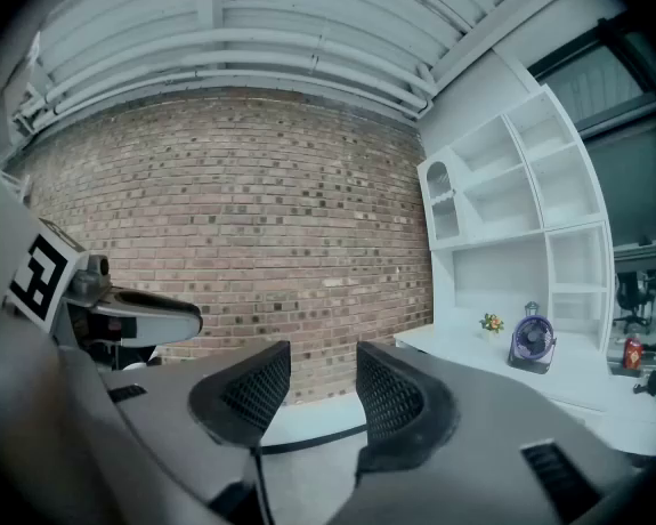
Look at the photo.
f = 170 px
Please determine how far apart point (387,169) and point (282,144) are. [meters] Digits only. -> 0.788
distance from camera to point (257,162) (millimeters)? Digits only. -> 896
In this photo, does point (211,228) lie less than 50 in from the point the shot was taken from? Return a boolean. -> true
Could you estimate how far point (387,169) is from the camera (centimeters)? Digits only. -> 120.0
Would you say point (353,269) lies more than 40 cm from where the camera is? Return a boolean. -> true
